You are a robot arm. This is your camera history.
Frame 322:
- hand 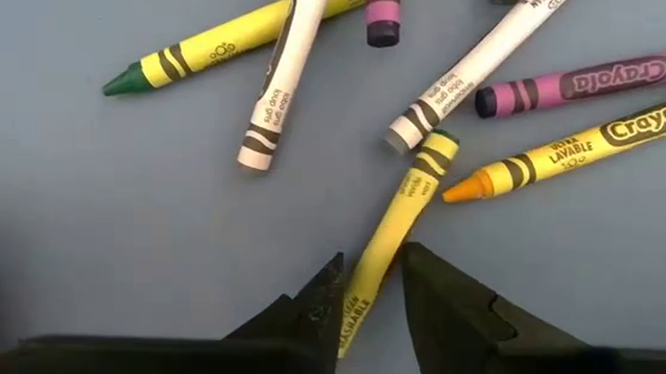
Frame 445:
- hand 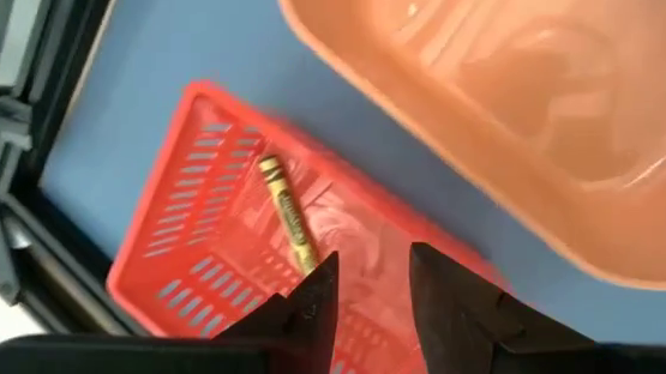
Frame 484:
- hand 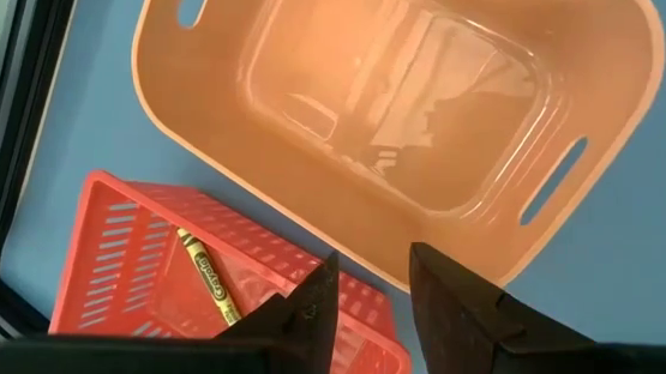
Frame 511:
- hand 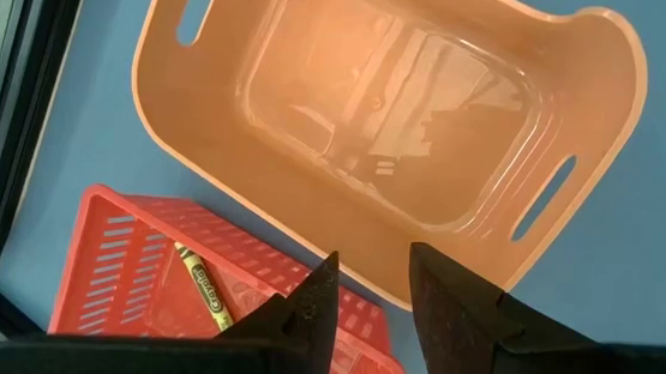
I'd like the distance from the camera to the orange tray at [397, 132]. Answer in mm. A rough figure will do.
179
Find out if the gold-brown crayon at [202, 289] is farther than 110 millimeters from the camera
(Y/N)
Y
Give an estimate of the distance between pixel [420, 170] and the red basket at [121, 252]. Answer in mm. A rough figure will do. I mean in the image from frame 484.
158
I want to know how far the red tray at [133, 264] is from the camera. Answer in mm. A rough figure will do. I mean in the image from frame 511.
210
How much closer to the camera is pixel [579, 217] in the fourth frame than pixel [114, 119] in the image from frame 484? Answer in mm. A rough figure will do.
65
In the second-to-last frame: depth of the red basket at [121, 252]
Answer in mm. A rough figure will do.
201
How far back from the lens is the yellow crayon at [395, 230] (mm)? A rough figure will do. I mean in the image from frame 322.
102
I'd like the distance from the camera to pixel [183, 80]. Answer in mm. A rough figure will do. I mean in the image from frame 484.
165
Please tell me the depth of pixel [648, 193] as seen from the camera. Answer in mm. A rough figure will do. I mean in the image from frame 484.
155
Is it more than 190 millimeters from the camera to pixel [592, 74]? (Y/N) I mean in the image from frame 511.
N
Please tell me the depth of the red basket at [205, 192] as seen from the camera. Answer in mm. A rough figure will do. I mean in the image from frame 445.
188
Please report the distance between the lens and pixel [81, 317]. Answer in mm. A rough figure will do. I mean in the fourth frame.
196
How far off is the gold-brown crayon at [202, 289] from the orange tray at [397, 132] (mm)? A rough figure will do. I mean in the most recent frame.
138
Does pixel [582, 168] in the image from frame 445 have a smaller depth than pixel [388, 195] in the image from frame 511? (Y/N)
Y
